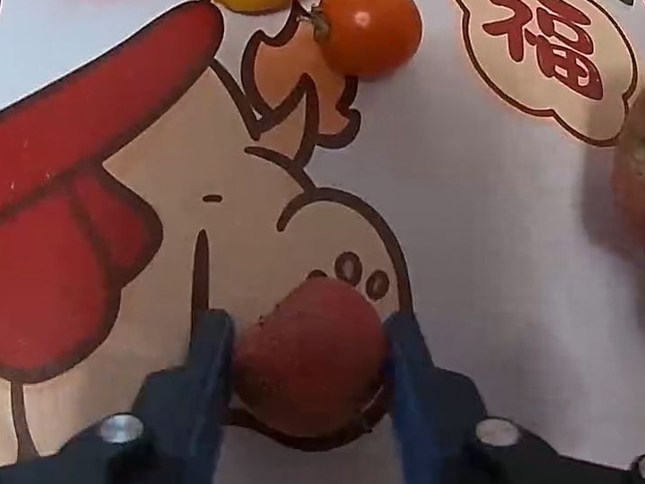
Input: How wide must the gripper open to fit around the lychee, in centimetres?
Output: 3.4 centimetres
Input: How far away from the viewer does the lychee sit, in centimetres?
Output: 10.2 centimetres
